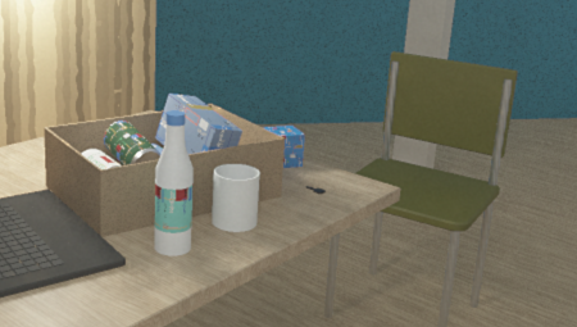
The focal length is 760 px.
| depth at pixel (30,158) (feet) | 5.2 |
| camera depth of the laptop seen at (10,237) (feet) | 4.0 |
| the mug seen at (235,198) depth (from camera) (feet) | 4.3 |
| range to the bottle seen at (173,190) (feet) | 3.9 |
